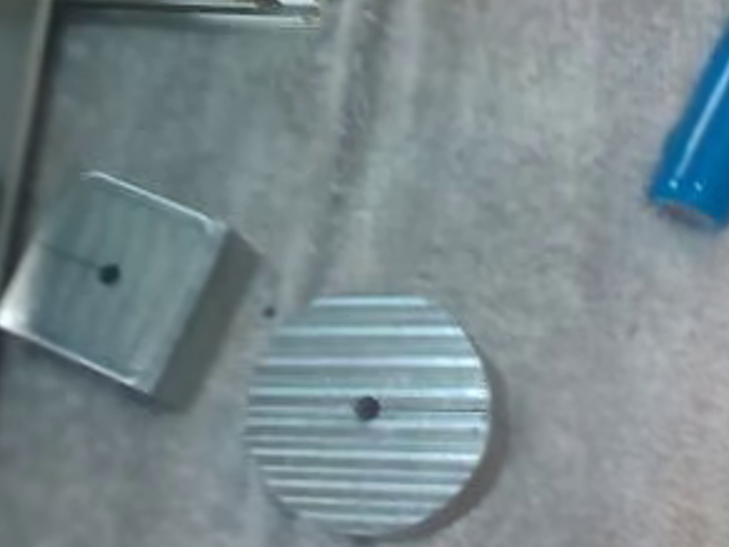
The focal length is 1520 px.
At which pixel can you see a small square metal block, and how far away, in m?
(128, 280), 0.316 m

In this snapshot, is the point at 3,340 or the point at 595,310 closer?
the point at 595,310

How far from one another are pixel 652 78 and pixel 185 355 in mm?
116

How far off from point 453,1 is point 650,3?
1.70 inches

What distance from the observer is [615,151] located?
32.9cm

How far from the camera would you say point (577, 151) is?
1.086 feet

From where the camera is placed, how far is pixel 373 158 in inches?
13.41

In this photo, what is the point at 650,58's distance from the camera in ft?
1.090

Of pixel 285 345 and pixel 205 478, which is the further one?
pixel 205 478

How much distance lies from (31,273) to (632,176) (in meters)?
0.130

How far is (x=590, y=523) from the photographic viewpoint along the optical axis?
0.314m

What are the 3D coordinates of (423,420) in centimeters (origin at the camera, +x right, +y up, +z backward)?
(1.1, -2.9, -29.7)

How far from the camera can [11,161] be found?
13.02 inches

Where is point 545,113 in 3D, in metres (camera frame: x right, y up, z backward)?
(0.039, 0.035, -0.335)

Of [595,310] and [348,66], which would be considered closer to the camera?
[595,310]

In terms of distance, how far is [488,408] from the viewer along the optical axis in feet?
0.967

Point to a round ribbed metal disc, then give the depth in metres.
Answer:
(370, 410), 0.299 metres

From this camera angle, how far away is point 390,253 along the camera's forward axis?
335 millimetres

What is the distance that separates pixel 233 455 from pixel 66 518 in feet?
0.134
